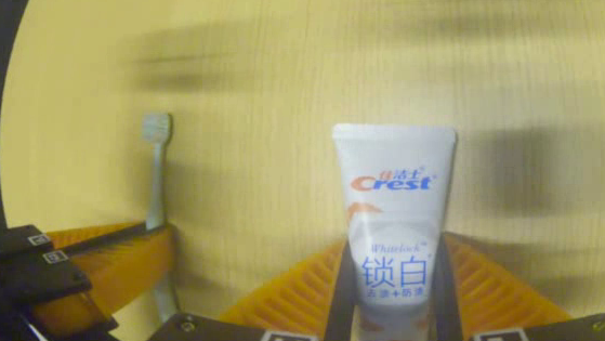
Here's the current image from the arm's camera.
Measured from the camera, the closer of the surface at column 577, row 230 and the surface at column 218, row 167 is the surface at column 577, row 230.
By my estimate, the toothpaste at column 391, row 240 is 116 mm from the camera.
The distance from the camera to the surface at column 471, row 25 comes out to 127 mm.
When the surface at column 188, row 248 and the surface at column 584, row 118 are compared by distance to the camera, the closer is the surface at column 584, row 118.
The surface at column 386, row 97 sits 148 mm from the camera.
